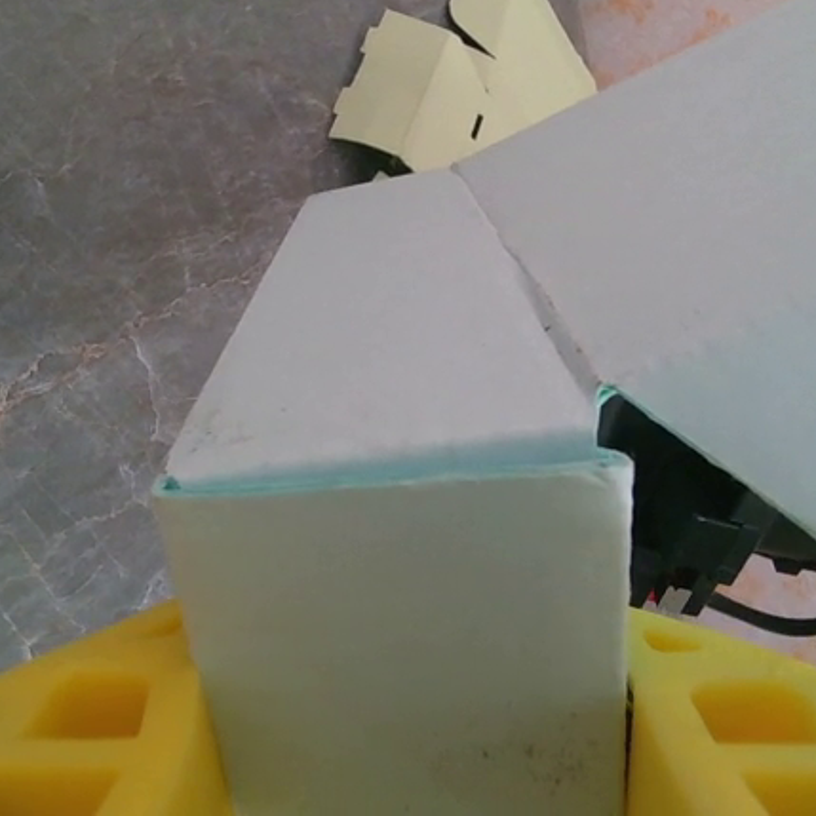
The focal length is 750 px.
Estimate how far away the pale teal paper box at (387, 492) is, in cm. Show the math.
Actual size ≈ 3.6 cm
Endpoints: (155, 492), (630, 492)
Size in the image = 630 - 155 = 475 px
Distance from the camera = focal length × actual size / size in the image = 750 × 3.6 / 475 = 5.7 cm
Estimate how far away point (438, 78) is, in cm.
40.1
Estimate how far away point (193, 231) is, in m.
0.306
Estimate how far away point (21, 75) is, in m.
0.256
